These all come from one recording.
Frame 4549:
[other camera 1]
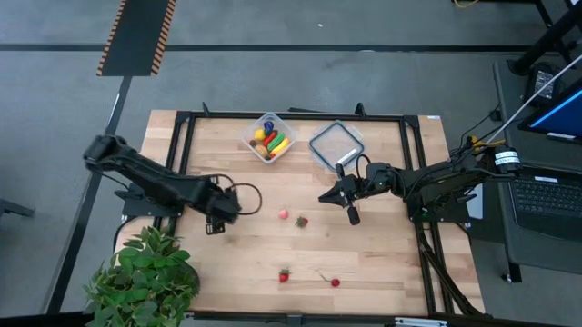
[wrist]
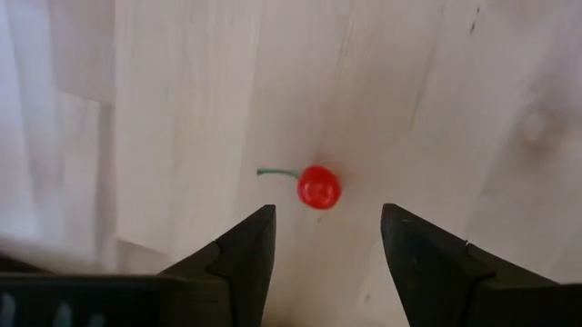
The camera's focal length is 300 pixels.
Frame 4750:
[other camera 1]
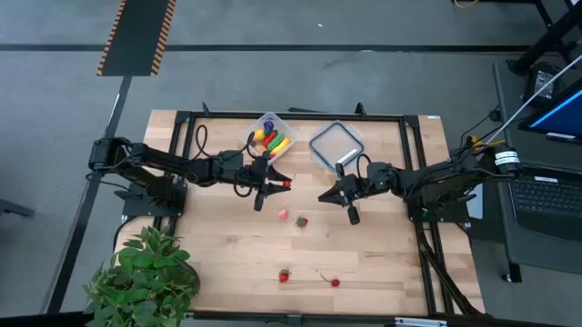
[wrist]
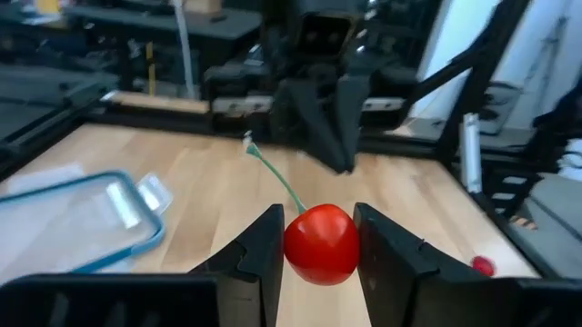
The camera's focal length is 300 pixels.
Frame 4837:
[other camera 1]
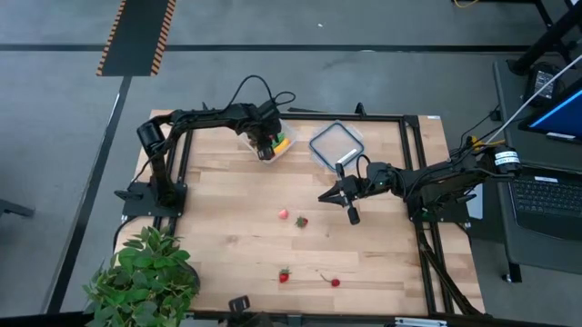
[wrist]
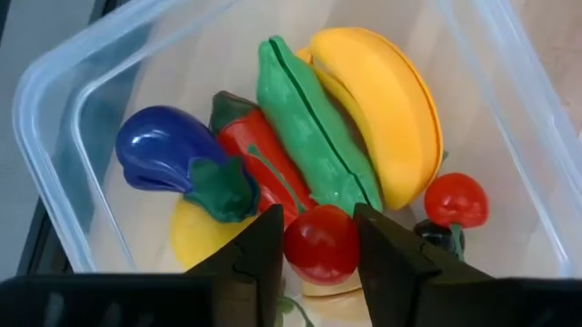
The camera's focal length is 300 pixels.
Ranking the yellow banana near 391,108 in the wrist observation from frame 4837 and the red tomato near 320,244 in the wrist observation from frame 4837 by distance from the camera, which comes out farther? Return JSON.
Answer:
{"value": "yellow banana"}
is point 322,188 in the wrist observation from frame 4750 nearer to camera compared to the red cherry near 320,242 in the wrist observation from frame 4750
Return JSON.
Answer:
{"value": false}
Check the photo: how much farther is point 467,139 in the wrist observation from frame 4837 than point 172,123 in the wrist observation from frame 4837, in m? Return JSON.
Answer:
{"value_m": 0.035}
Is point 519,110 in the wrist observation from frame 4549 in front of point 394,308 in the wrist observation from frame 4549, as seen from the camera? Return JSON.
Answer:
{"value": true}
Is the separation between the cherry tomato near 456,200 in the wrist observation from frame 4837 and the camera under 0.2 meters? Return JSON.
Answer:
{"value": true}
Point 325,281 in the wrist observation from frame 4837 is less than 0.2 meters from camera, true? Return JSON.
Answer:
{"value": true}
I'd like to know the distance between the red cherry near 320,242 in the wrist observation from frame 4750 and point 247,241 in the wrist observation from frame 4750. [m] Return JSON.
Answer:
{"value_m": 0.022}
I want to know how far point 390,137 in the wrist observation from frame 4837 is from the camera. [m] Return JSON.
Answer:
{"value_m": 0.124}
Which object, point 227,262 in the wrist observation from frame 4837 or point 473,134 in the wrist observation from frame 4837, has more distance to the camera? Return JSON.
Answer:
{"value": "point 473,134 in the wrist observation from frame 4837"}
